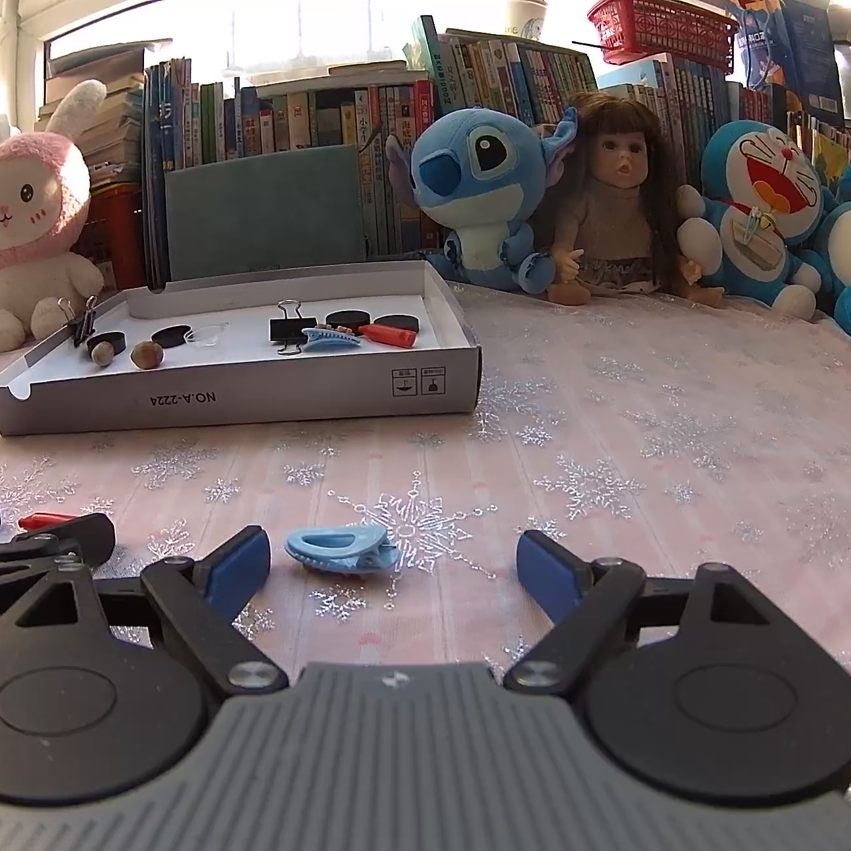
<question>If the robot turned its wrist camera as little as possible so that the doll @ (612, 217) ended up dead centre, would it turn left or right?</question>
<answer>right</answer>
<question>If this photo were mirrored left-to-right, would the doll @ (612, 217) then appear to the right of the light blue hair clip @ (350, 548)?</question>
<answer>no</answer>
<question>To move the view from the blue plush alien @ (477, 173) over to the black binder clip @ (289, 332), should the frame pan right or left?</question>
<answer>left</answer>
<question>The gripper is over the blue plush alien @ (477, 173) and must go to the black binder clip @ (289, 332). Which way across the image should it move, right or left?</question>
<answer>left</answer>
